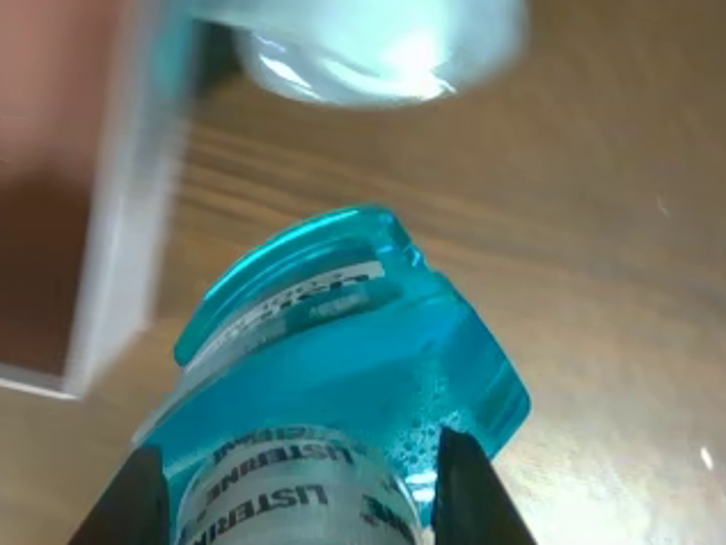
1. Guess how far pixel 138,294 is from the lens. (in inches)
12.3 inches
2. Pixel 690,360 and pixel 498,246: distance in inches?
3.8 inches
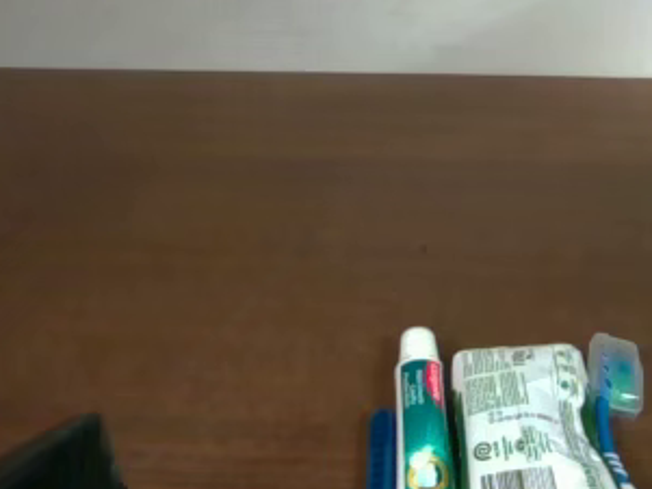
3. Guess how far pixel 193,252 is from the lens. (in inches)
16.9 inches
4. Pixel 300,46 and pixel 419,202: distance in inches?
9.6 inches
